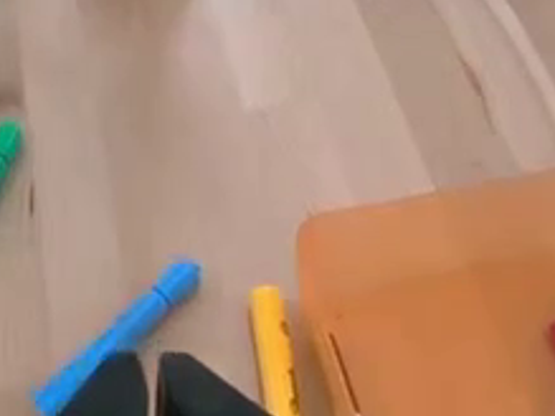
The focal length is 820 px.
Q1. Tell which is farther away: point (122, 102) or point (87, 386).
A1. Point (122, 102).

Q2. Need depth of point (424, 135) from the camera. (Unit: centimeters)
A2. Around 54.6 centimeters.

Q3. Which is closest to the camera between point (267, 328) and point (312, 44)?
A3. Point (267, 328).

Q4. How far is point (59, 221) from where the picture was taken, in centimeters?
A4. Around 50.0 centimeters.

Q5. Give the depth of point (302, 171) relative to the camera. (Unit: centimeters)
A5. Around 52.7 centimeters.

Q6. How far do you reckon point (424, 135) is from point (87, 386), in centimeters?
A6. Around 47.3 centimeters.

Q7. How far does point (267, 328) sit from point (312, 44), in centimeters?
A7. Around 22.2 centimeters.

